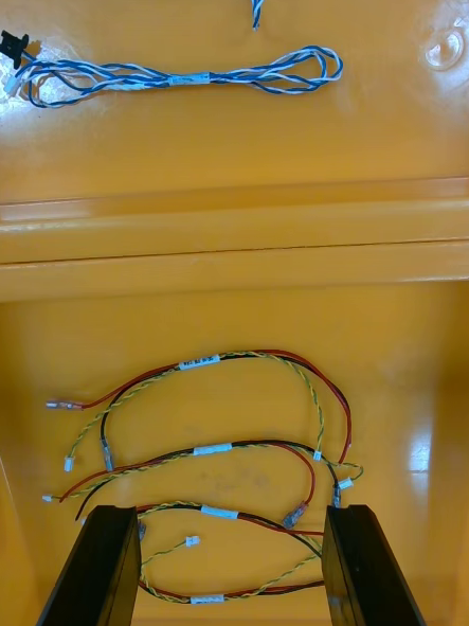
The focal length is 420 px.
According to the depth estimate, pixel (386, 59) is 18.7 centimeters from the camera.
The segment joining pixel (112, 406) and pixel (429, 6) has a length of 25.4 centimeters.
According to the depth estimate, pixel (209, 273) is 15.7 centimeters from the camera.
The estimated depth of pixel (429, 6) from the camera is 18.0 centimeters.
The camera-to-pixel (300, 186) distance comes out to 20.6 centimeters.
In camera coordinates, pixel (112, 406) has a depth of 24.8 centimeters.
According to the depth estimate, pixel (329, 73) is 18.8 centimeters from the camera.
